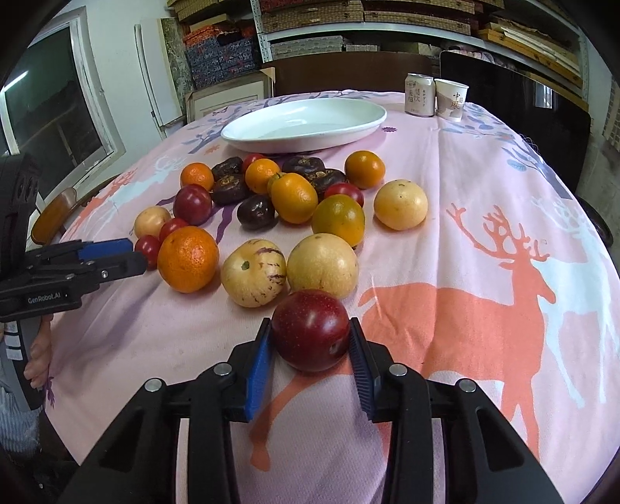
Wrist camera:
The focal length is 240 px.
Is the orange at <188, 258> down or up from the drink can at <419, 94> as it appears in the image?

down

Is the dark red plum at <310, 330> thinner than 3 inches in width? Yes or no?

yes

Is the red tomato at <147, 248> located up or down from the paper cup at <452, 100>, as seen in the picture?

down

